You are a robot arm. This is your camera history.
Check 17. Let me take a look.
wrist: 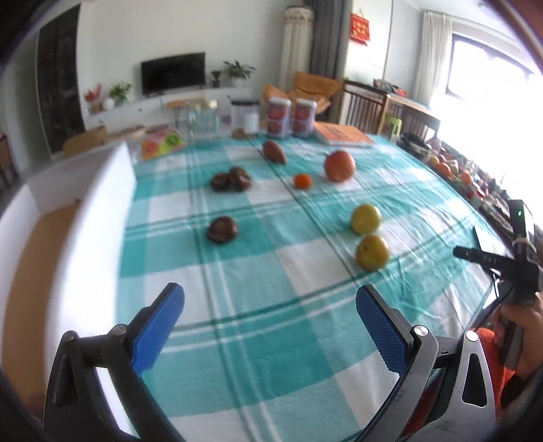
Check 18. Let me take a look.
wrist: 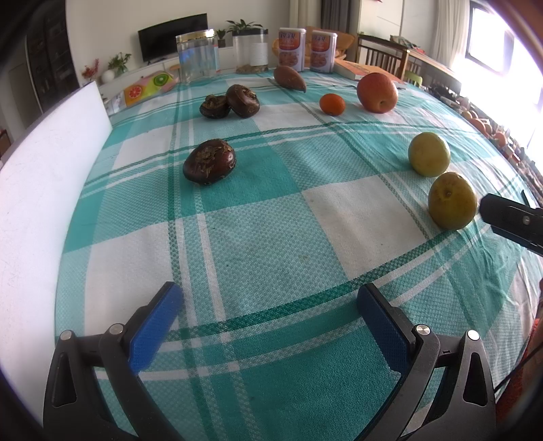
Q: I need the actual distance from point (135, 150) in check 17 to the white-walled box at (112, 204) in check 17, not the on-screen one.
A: 27.0 centimeters
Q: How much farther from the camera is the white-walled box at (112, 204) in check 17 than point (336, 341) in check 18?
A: 14.9 centimeters
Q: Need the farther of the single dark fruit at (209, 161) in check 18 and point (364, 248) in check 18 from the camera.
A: the single dark fruit at (209, 161) in check 18
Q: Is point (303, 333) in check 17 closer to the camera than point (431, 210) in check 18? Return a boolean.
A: false
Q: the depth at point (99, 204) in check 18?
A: 15.3 centimeters
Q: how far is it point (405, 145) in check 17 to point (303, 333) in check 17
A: 102.0 centimeters
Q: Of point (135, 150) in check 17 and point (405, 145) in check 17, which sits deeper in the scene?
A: point (405, 145) in check 17
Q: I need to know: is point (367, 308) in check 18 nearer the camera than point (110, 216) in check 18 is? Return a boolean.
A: true
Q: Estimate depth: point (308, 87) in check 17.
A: 205.0 centimeters
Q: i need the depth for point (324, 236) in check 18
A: 13.3 centimeters
